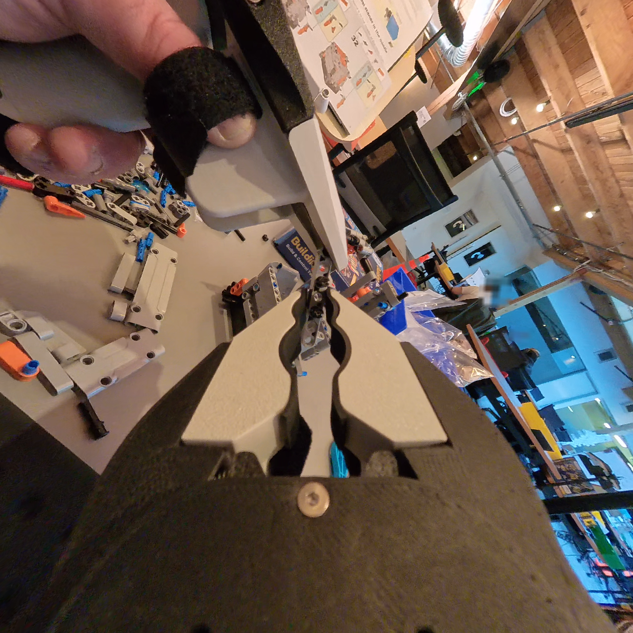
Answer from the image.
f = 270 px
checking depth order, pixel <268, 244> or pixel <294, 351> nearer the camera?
pixel <294, 351>
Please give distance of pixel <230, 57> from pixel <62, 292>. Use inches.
7.0 in
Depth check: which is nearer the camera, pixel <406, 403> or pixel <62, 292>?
pixel <406, 403>
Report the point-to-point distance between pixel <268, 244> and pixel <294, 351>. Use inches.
13.3 in
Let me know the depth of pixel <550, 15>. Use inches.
142.4 in
